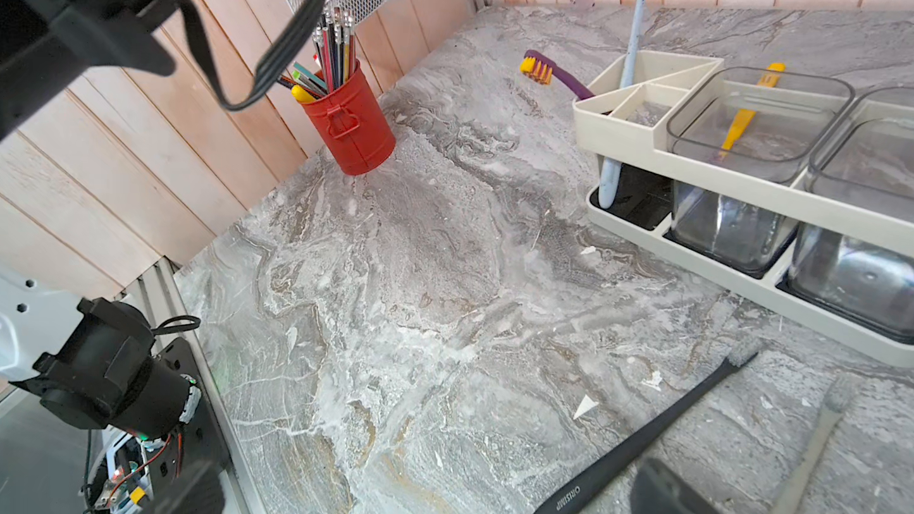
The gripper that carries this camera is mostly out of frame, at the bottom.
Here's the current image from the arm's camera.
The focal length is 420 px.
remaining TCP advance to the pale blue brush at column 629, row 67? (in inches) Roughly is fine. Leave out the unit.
11

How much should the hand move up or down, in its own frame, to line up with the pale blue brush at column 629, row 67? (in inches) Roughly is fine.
2 up

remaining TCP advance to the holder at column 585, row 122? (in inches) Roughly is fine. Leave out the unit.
10

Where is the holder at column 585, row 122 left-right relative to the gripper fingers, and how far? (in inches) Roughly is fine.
5 right

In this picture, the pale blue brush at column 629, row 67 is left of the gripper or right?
right

